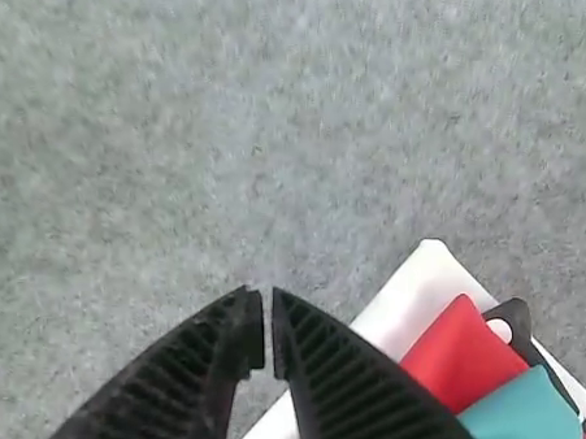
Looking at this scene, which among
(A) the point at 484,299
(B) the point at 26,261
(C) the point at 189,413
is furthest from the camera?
(A) the point at 484,299

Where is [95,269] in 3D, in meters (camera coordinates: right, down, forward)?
(-0.070, 0.018, 0.209)

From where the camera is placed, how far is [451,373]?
8.14 inches

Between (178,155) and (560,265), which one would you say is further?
(560,265)

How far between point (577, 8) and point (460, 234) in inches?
3.99

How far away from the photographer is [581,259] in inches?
10.01

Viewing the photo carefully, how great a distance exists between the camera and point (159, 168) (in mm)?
210

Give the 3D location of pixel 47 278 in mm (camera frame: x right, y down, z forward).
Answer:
(-86, 21, 207)

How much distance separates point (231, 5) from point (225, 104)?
34 millimetres

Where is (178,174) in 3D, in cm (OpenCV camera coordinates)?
(-4.1, -1.6, 21.2)

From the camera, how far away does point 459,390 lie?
0.680 ft

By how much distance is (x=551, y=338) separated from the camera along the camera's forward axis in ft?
0.84

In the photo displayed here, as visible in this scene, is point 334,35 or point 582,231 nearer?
point 334,35

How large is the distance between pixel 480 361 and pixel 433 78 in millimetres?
107

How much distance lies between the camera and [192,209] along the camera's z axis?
0.702ft

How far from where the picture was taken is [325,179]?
22.3cm

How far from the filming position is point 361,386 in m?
0.10

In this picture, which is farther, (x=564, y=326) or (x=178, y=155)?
(x=564, y=326)

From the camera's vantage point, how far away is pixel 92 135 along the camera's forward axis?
204 mm

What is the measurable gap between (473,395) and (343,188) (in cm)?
8.8

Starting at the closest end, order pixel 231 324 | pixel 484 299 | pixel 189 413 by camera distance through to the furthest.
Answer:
pixel 189 413 < pixel 231 324 < pixel 484 299

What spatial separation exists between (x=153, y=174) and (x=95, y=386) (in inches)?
3.11

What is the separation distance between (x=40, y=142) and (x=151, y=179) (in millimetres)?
38
